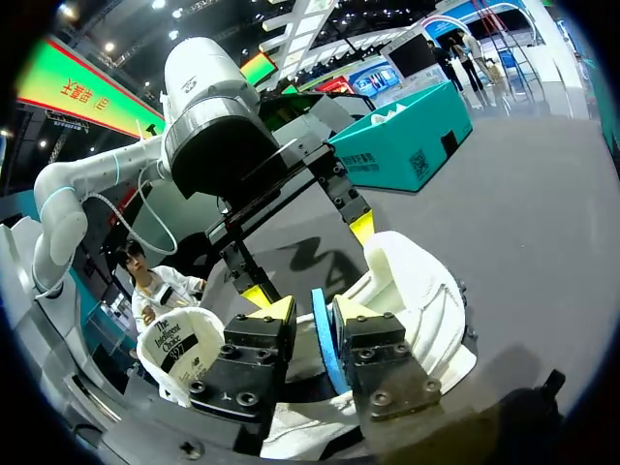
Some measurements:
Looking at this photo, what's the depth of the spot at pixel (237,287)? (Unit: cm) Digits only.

16.2

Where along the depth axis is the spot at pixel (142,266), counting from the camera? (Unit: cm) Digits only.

93.6

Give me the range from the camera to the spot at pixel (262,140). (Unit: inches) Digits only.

5.3

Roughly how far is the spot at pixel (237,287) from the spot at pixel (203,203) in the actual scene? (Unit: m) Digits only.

2.460

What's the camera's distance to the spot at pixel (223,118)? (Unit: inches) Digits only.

3.9

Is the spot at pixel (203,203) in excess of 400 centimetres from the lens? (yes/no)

no

